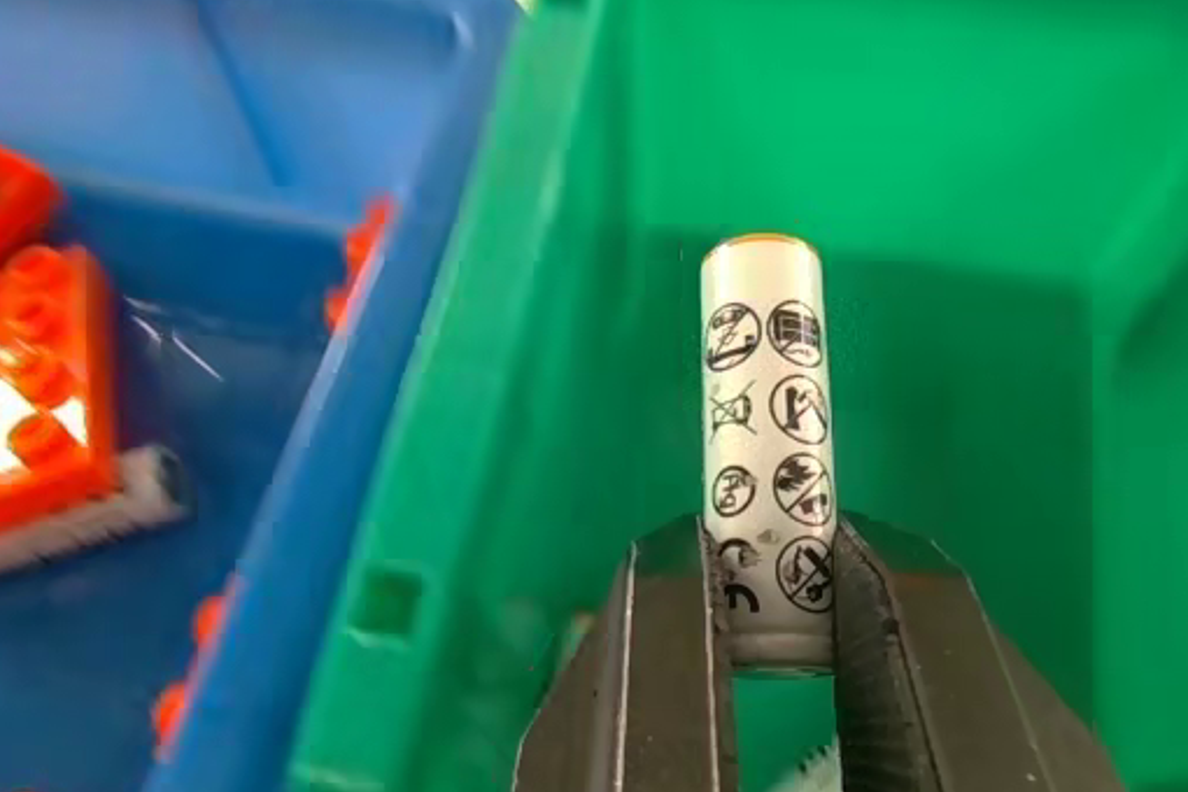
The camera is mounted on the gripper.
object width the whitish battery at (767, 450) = 0.013 meters
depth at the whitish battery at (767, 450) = 0.094 meters
